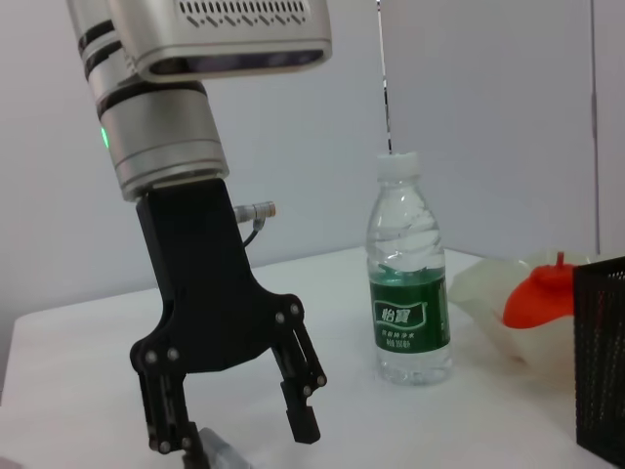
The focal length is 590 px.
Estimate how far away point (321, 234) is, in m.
0.981
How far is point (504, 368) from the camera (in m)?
0.471
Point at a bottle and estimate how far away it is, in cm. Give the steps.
Location: (408, 279)
Opposite edges: (396, 155), (417, 384)
Apparent size = sqrt((417 - 396)**2 + (384 - 155)**2) = 230 px
Physical size ~ 17.4 cm
Distance from the camera = focal length * physical size / apparent size = 590 * 17.4 / 230 = 44.6 cm
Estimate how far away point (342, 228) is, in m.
0.994
